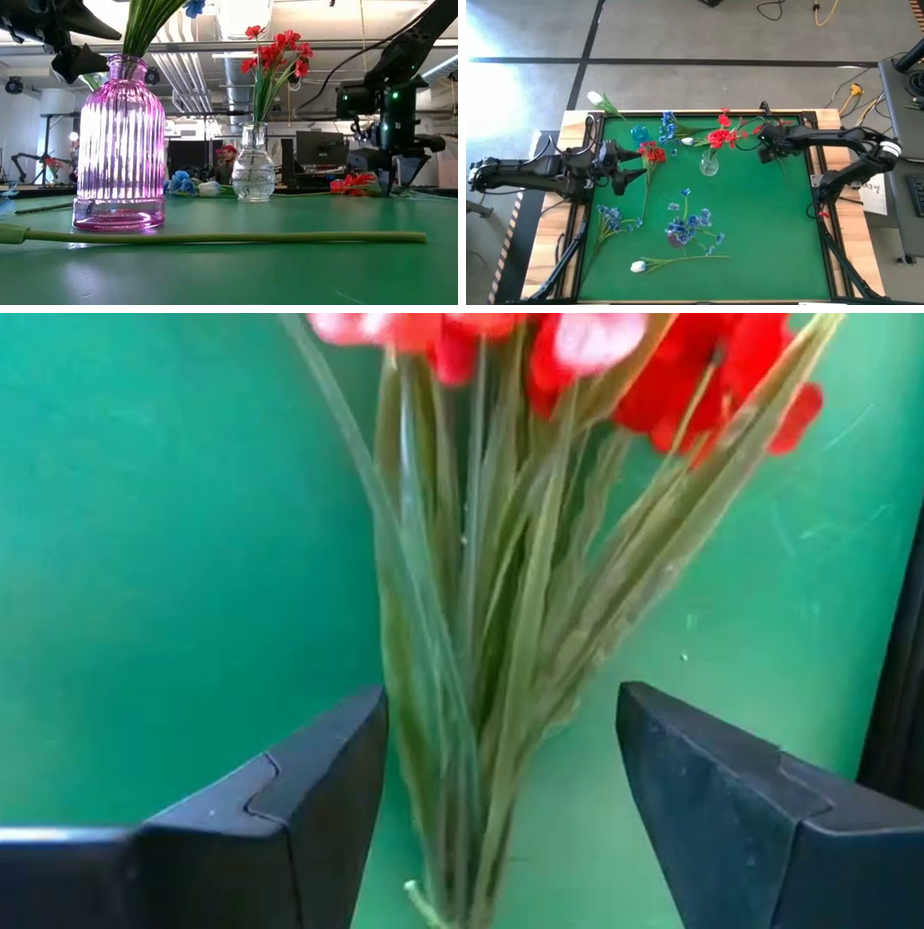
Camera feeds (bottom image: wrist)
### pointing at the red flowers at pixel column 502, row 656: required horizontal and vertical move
0.3 cm to the left; 1.1 cm up

